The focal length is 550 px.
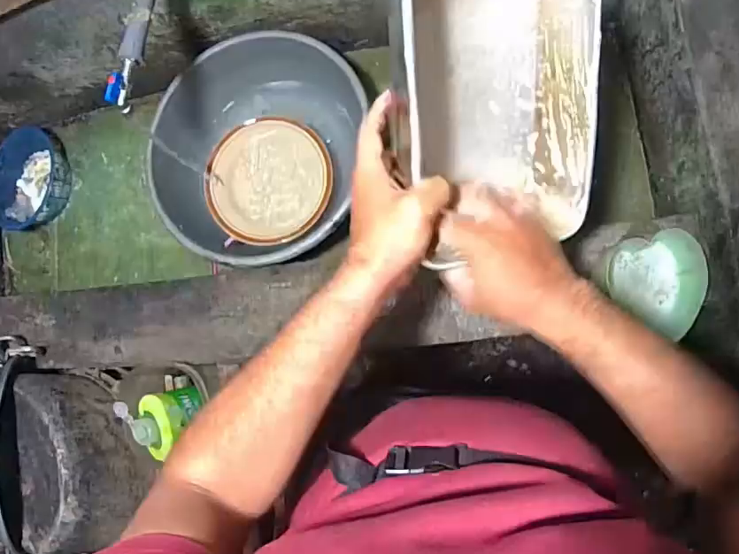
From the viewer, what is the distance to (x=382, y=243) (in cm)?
40.2

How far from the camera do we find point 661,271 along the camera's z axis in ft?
2.137

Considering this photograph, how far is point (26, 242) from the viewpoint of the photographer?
109.3cm

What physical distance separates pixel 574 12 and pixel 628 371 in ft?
0.979

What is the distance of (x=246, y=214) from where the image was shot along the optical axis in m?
0.891

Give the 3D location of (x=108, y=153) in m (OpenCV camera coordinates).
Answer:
(-0.575, -0.255, 1.069)

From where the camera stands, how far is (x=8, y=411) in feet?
2.143

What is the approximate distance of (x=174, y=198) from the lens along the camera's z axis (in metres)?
0.866

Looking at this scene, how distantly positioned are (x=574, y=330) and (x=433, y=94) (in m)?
0.240

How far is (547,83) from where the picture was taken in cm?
46.8

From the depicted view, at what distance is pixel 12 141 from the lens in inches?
43.24

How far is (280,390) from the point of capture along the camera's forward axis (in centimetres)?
38.9

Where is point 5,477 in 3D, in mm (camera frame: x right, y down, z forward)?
(-531, 295, 617)

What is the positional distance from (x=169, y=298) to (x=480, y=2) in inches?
24.02

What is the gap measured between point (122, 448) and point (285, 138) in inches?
22.41

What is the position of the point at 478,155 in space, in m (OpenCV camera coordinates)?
(0.107, -0.120, 0.522)

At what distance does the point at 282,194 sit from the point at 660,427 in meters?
0.696
